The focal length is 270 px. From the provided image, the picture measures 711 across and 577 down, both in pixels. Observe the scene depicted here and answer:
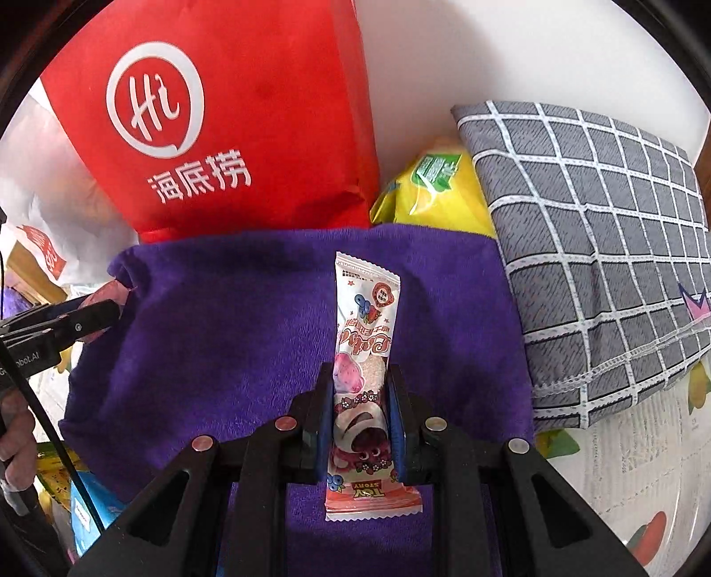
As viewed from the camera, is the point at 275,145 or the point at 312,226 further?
the point at 312,226

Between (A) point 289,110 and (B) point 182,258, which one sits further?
(B) point 182,258

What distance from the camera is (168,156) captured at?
125 mm

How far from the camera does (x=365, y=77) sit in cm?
15.0

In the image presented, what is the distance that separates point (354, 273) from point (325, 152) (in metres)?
0.070

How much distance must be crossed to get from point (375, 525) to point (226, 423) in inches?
4.13

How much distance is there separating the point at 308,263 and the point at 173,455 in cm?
16.7

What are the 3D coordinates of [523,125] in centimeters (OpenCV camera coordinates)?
(11.9, -13.1, 14.4)

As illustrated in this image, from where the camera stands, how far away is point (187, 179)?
0.144 metres

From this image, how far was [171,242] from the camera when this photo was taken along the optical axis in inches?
7.73

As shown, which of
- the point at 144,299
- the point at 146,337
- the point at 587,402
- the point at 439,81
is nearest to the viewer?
the point at 587,402

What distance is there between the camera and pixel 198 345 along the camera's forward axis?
0.573 feet

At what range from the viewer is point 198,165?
13.4cm

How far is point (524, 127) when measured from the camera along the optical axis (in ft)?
0.473

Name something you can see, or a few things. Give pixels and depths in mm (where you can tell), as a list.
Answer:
- blue packet [103,505]
- yellow snack bag [435,191]: 166 mm
- grey checked cloth [600,248]

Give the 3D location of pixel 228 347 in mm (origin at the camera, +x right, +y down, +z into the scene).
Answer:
(-91, 31, 170)

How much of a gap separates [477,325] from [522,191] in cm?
8.9

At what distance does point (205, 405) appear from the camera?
0.150 meters
